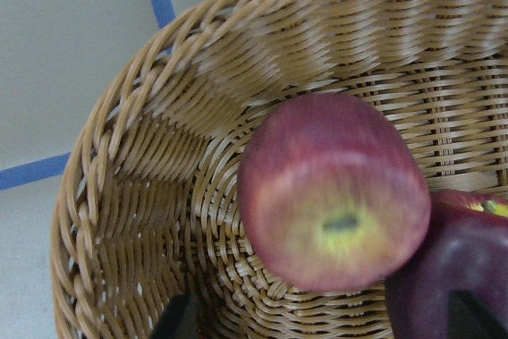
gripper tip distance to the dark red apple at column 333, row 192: 0.04 metres
